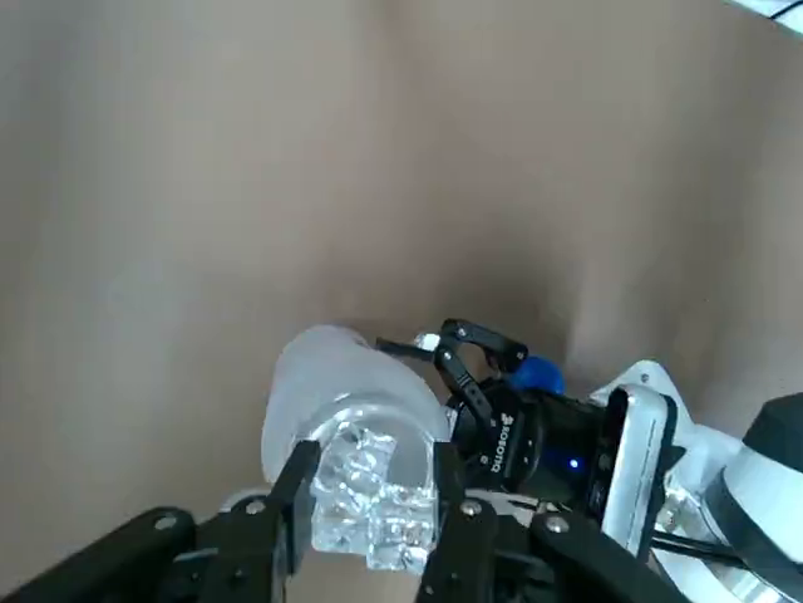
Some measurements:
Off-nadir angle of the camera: 12°
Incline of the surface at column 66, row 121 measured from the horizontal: 0°
